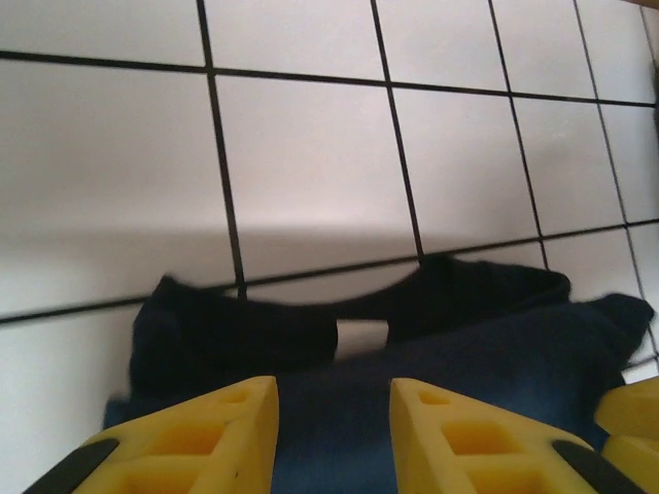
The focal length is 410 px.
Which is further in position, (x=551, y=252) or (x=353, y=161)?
(x=551, y=252)

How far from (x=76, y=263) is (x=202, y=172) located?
0.062 metres

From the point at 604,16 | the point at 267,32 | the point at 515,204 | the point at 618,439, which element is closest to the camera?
the point at 618,439

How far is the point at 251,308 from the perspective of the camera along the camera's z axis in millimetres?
176

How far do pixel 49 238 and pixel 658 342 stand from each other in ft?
1.288

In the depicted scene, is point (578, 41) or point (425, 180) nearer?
point (425, 180)

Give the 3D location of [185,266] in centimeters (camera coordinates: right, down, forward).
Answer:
(-5.9, 0.7, 17.1)

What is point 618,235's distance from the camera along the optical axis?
0.303 m

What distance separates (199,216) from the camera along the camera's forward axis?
0.176 m

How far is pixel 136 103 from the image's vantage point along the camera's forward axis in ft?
0.561

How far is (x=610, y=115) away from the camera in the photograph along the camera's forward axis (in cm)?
32.1

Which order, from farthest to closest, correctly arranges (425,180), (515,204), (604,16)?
(604,16)
(515,204)
(425,180)

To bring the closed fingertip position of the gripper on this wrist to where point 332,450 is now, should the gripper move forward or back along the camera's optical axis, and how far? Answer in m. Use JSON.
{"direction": "forward", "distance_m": 0.039}

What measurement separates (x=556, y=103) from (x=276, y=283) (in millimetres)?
250

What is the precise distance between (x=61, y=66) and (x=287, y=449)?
0.554ft

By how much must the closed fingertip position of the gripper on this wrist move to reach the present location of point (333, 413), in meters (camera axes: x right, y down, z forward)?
(0.000, 0.022, 0.045)

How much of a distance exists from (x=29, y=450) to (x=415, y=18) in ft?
0.931

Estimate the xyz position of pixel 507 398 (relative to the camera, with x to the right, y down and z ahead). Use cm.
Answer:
(7.1, 5.9, 16.0)

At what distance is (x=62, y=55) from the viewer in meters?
0.162

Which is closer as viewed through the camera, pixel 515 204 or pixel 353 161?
pixel 353 161

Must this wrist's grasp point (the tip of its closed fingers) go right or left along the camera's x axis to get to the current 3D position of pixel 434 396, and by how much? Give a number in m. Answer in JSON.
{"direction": "right", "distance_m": 0.020}

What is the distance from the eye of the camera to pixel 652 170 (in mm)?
336

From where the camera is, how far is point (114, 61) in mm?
170

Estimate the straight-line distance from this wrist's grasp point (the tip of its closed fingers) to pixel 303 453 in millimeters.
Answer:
49

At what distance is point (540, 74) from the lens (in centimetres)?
29.0

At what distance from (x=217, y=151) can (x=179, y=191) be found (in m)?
0.026

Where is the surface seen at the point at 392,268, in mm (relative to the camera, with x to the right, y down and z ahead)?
(34, 10, 214)
